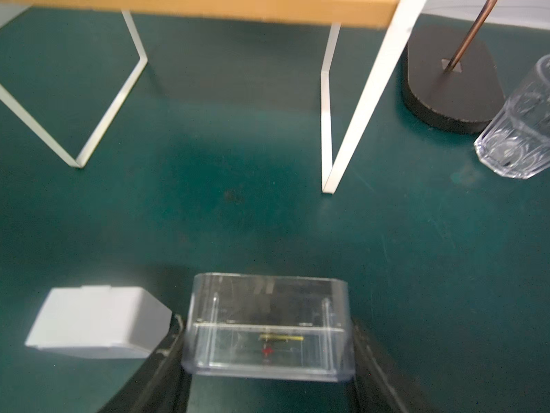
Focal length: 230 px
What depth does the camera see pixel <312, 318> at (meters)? That's 0.08 meters.
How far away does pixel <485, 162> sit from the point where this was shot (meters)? It's about 0.29 meters away.
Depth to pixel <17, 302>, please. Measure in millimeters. Somewhere near 188 millimeters.
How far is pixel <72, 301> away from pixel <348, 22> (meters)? Around 0.22 meters, point to point.
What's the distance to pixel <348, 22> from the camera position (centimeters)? Pixel <348, 22> sits about 12 centimeters away.
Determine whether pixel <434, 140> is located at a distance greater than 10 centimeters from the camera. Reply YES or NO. YES
